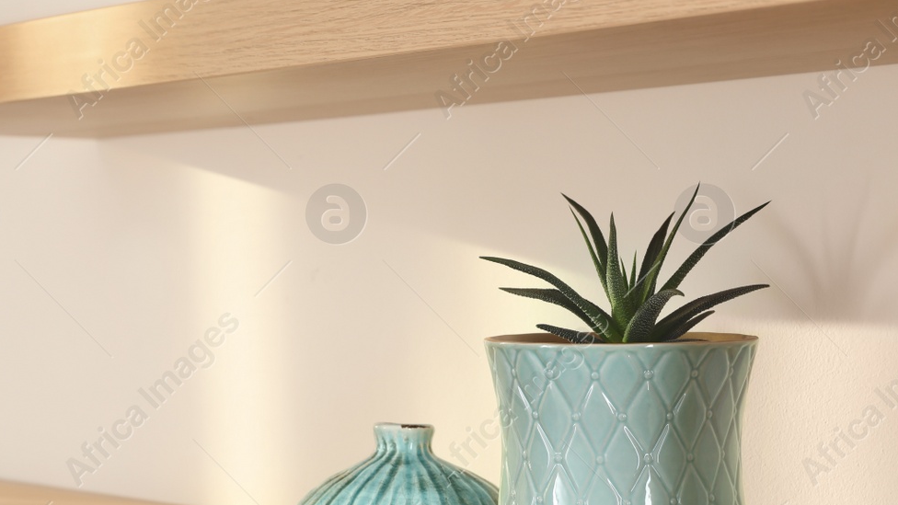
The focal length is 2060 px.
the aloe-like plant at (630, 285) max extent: 4.7 inches
